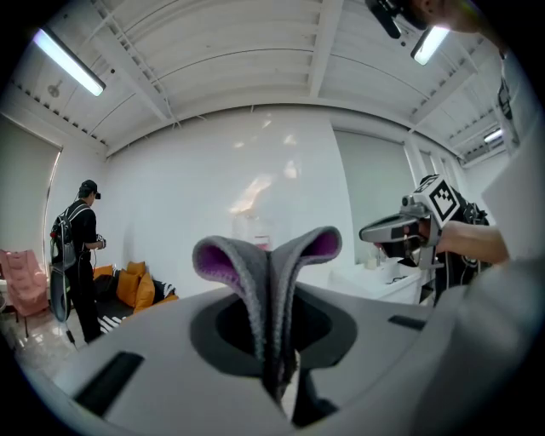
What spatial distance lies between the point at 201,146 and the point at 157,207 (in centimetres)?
90.0

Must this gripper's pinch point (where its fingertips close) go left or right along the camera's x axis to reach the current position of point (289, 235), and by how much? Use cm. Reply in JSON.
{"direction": "right", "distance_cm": 13.9}

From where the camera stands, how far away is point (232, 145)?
4.236 ft

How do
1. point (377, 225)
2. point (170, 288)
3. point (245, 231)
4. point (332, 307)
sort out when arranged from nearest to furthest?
point (332, 307) < point (377, 225) < point (245, 231) < point (170, 288)

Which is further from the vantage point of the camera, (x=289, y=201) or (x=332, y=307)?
(x=289, y=201)

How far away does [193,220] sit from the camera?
1.179 m

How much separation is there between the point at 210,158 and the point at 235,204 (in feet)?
2.079

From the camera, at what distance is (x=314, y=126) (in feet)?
4.328

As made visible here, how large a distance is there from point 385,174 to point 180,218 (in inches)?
104.24

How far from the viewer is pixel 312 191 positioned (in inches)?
47.34

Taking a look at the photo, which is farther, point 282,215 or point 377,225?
point 282,215

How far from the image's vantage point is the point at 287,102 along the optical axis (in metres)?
1.242

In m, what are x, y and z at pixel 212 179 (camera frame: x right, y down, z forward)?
(-0.629, -0.403, 1.237)

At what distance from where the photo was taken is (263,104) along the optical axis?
1378 mm

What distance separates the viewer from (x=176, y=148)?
4.309 ft

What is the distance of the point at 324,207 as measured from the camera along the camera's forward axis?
46.41 inches

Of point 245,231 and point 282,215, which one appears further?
point 282,215

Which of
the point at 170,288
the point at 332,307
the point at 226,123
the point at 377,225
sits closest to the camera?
the point at 332,307

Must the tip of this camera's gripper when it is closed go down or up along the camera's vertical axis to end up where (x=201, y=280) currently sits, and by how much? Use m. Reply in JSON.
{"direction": "down", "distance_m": 0.567}

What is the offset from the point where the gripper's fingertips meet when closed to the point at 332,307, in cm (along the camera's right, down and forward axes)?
(2.7, -0.1, -4.8)

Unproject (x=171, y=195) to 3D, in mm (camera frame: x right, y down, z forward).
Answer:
(-1146, -254, 1224)

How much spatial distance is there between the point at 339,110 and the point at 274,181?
147.4cm

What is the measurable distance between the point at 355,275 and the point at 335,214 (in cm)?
61.1

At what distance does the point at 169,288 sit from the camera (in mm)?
1045

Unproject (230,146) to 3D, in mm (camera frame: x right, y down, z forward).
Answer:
(-474, -793, 1288)

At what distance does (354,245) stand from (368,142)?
1.543 m

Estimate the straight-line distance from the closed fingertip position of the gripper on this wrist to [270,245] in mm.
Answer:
742
